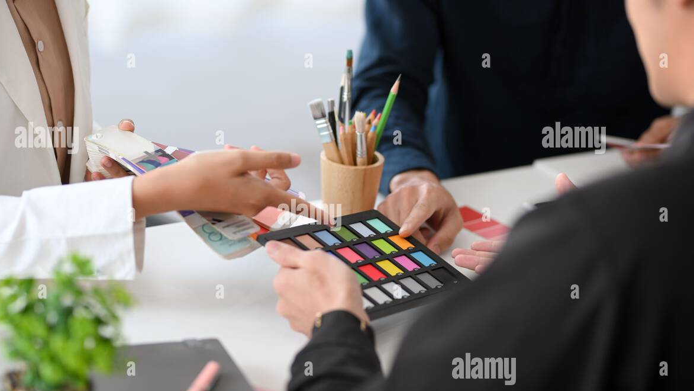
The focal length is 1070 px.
range to the green colored pencil at column 387, row 110: 135.0 centimeters
point-to-point distance the dark gray notebook at column 171, row 383–the black color swatch palette at column 378, row 261: 28.6 centimeters
the dark gray notebook camera distance: 97.4 centimeters
the black color swatch palette at column 378, row 261 range from camera: 114.9 centimeters
camera depth of point column 478, row 351: 75.5 centimeters
distance from camera to point column 596, row 234: 72.2 centimeters
